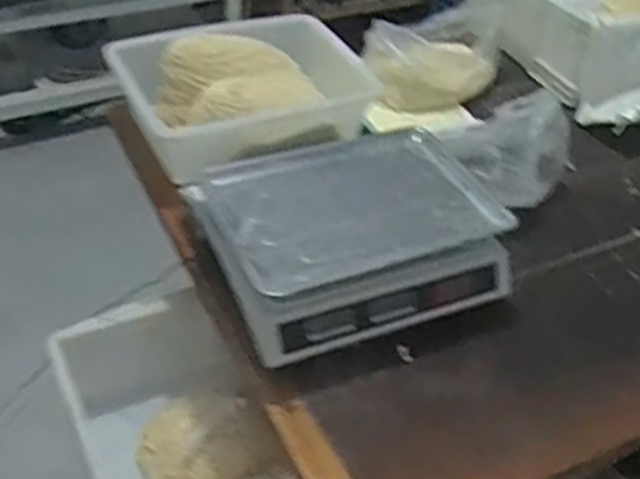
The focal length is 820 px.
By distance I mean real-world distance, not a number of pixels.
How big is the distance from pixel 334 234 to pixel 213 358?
0.427 metres

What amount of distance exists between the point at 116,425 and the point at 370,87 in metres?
0.640

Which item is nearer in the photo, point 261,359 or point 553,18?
point 261,359

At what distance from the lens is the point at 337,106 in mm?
1271

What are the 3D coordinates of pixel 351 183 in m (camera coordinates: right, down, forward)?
(0.042, -0.073, 1.077)

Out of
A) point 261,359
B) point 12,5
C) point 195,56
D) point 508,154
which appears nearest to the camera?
point 261,359

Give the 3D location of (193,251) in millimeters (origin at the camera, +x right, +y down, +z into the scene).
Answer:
(-166, 15, 1093)

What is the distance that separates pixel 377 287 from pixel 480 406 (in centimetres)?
18.8

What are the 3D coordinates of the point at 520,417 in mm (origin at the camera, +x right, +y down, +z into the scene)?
(235, 208, 954)

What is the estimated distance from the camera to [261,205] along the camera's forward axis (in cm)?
102.9

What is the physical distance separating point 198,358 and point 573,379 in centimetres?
60.3

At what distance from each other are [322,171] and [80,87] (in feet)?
5.850

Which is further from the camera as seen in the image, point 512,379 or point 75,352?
point 75,352

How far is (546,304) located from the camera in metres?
1.094

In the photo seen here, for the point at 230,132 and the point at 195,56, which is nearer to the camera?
the point at 230,132

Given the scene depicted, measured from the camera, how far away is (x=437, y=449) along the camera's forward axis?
91.8cm

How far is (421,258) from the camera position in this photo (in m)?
0.967

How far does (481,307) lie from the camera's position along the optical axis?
1.042 meters

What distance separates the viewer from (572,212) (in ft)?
4.287

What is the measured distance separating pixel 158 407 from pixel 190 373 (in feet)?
0.301

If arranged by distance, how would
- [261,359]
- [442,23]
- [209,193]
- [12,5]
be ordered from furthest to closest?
[12,5]
[442,23]
[209,193]
[261,359]

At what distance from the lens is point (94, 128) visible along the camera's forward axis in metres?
2.693

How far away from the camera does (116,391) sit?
4.190ft
